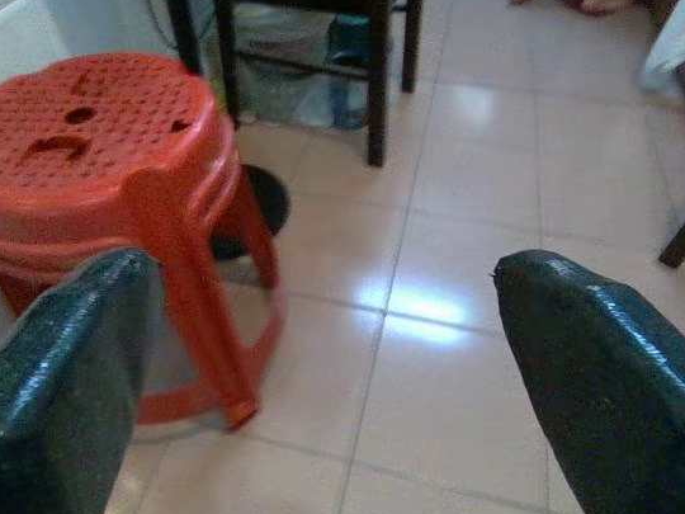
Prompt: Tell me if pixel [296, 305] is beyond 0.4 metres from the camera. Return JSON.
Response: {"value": true}

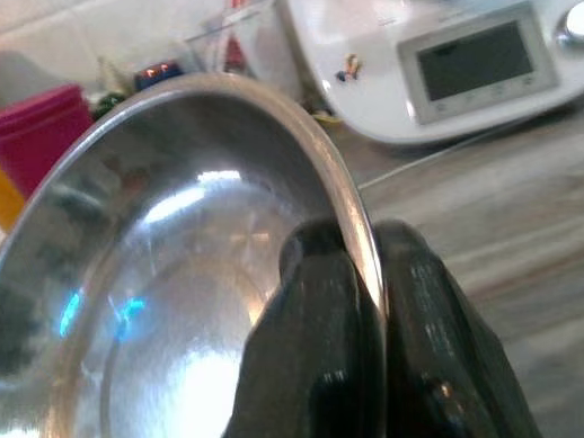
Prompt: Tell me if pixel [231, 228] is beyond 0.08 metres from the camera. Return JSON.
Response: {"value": true}

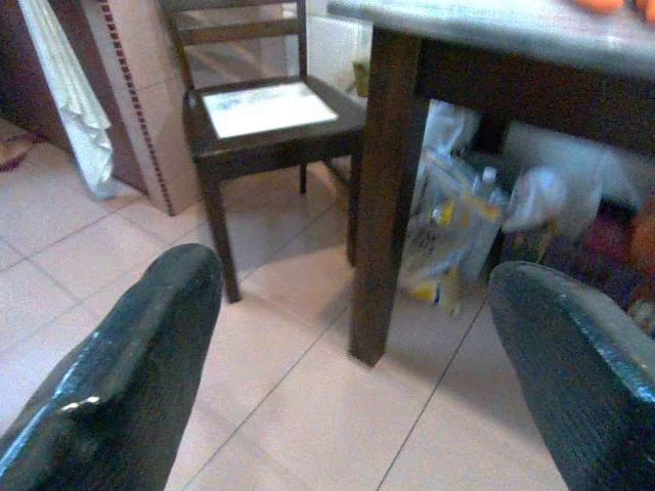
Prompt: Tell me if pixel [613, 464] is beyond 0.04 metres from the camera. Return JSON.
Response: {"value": true}

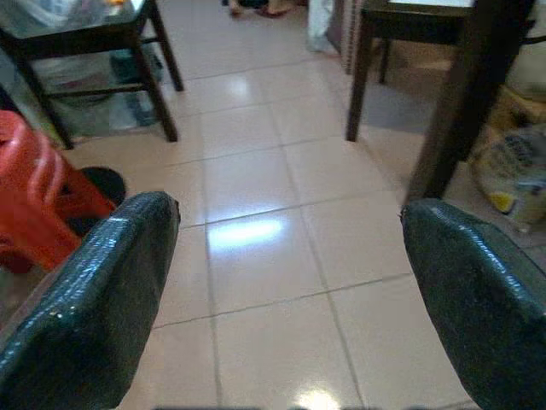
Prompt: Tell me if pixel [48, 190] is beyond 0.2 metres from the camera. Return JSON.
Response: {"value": true}

